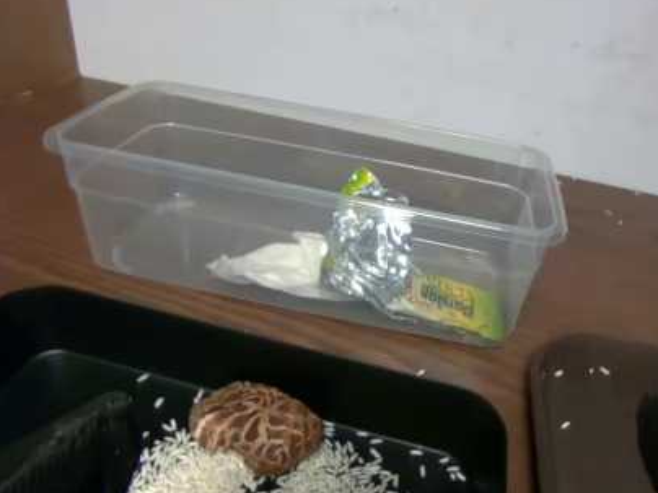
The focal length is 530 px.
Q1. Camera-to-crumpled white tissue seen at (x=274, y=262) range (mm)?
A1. I'd estimate 348 millimeters.

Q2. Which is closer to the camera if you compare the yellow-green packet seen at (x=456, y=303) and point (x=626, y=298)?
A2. The yellow-green packet seen at (x=456, y=303) sits closer.

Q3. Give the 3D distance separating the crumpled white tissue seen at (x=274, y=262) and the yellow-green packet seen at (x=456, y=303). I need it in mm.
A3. Best guess: 119 millimeters.

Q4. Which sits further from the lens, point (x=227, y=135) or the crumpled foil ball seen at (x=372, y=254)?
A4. It would be point (x=227, y=135).

